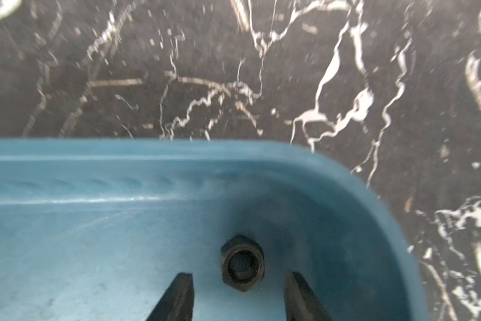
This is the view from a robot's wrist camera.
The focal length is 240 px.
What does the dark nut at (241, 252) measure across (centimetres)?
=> About 2.1 centimetres
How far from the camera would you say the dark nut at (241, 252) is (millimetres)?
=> About 123 millimetres
